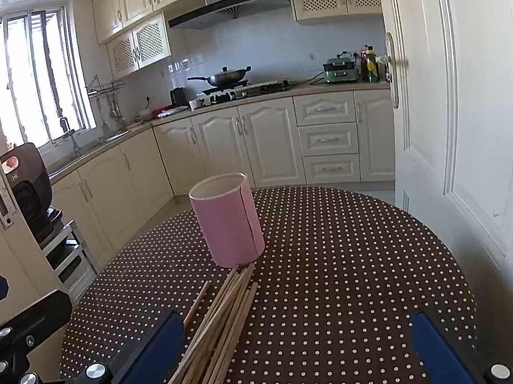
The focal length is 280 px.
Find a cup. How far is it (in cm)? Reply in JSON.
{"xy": [228, 224], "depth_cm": 34.4}
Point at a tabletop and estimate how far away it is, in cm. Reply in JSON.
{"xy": [344, 301], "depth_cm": 30.3}
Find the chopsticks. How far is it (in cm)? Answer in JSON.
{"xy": [207, 347], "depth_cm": 25.0}
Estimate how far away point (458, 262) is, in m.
0.496
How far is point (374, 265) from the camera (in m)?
0.343
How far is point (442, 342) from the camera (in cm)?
8.5
